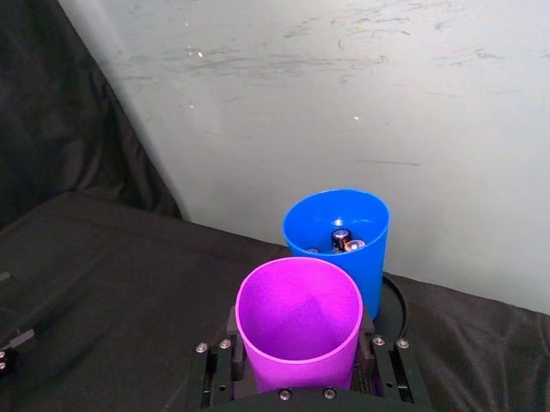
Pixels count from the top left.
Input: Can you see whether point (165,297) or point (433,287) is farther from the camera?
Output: point (165,297)
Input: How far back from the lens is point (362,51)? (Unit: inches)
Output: approximately 20.9 inches
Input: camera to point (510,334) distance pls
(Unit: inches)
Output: approximately 11.5 inches
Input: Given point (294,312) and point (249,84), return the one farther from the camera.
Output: point (249,84)
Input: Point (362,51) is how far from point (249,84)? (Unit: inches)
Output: approximately 9.5 inches
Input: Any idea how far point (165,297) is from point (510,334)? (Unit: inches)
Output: approximately 14.6 inches
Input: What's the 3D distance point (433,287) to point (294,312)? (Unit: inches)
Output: approximately 9.9 inches
